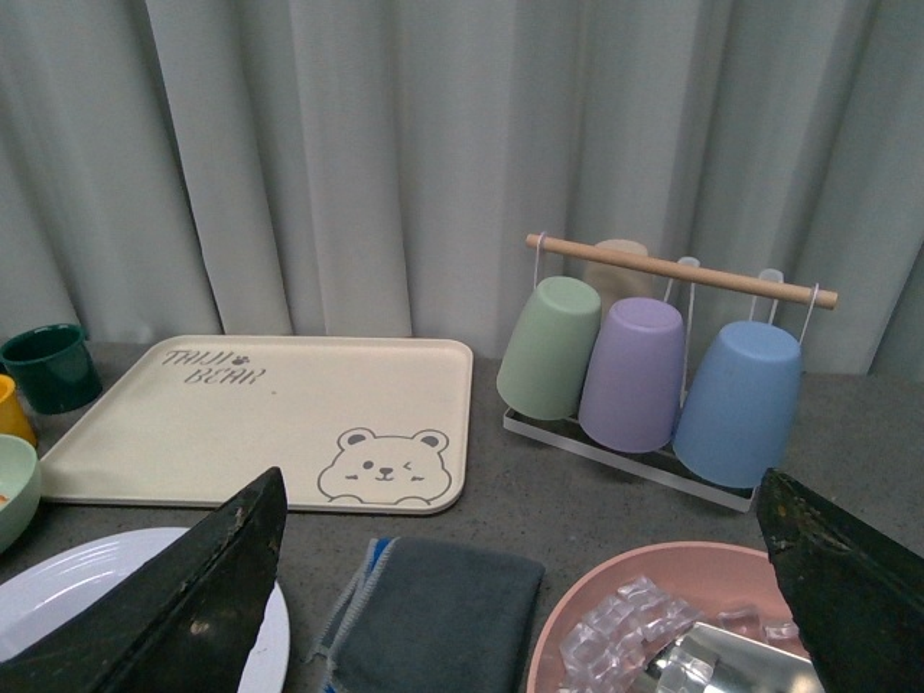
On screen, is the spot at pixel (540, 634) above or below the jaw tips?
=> below
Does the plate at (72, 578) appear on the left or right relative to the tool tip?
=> left
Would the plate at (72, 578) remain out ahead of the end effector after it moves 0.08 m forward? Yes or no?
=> yes
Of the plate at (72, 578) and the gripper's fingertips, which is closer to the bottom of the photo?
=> the plate at (72, 578)
